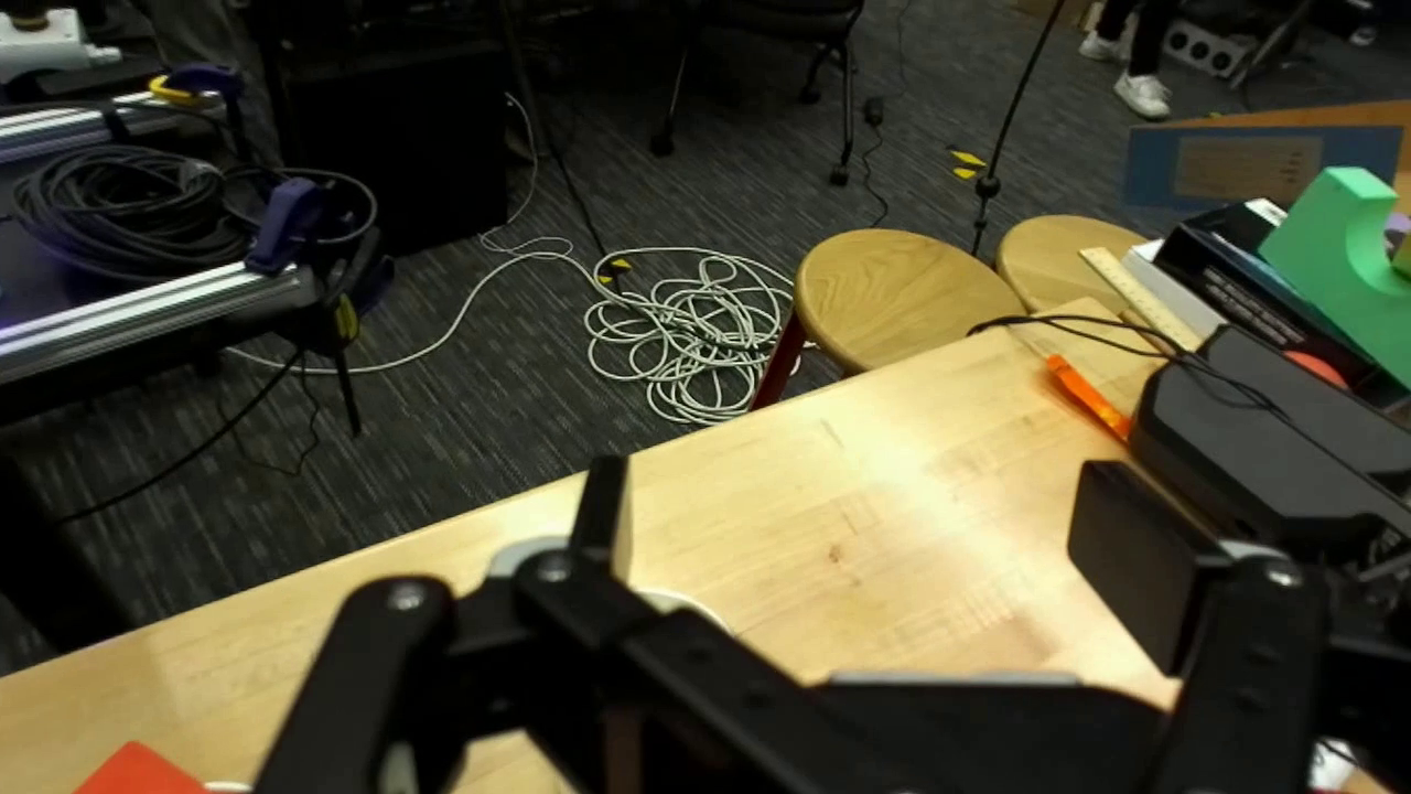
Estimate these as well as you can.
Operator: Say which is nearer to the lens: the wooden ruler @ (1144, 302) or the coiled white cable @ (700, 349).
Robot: The wooden ruler.
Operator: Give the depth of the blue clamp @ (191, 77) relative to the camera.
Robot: 76.9 centimeters.
